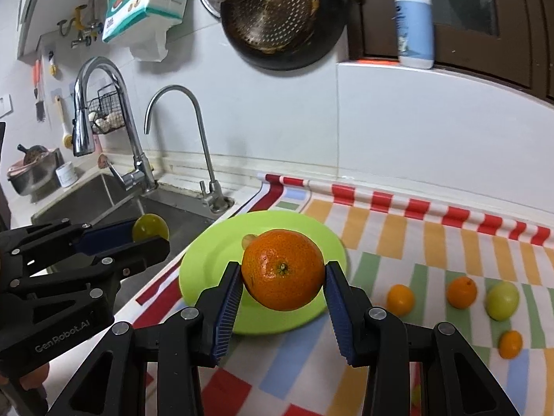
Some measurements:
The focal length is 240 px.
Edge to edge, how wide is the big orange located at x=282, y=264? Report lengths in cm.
3.9

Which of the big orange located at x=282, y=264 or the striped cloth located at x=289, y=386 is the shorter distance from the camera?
big orange

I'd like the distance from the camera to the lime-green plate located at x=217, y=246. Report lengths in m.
0.346

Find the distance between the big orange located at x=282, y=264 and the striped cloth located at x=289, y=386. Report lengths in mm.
164

